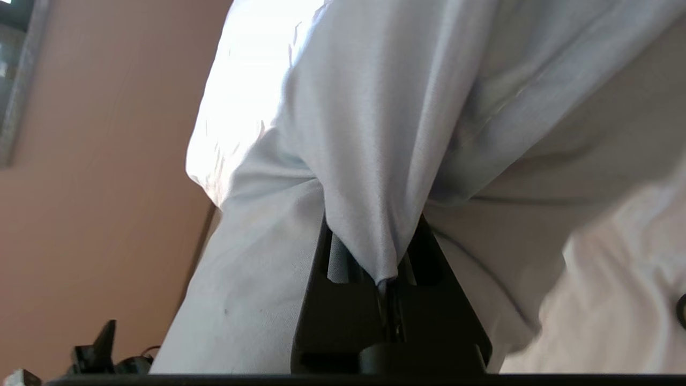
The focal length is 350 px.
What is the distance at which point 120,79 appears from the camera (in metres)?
1.72

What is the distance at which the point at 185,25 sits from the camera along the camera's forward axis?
73.13 inches

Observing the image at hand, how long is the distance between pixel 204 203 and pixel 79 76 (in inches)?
34.70

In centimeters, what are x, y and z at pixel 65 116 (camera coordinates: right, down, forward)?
(-130.0, -36.7, 161.7)

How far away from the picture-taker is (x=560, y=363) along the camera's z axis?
1.312 feet

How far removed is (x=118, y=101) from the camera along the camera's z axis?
1.73 metres

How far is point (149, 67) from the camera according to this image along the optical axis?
180.3 cm

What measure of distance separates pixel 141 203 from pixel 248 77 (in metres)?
1.22

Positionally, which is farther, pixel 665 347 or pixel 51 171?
pixel 51 171

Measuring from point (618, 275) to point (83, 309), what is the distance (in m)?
2.34

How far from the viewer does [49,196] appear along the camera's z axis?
5.431 feet

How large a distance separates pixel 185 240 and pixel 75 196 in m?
0.61

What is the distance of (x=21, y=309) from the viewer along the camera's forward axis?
171.2cm

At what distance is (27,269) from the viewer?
168.1 cm

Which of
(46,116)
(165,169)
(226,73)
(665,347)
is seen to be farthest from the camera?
(165,169)

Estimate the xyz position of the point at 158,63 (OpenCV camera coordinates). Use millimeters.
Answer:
(-975, -690, 1823)

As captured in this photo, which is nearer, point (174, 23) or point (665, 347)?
point (665, 347)
